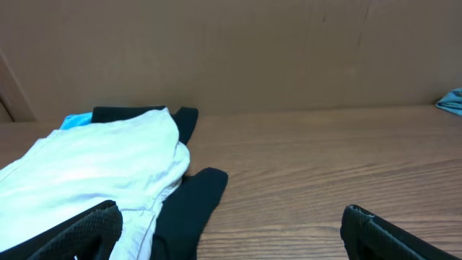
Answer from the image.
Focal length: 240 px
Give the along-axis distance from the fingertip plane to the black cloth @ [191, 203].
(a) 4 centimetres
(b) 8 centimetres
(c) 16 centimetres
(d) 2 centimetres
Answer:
(c)
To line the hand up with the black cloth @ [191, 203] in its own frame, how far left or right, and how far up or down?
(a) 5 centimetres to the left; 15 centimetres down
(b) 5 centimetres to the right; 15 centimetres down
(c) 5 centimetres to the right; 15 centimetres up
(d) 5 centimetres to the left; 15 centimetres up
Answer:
(a)
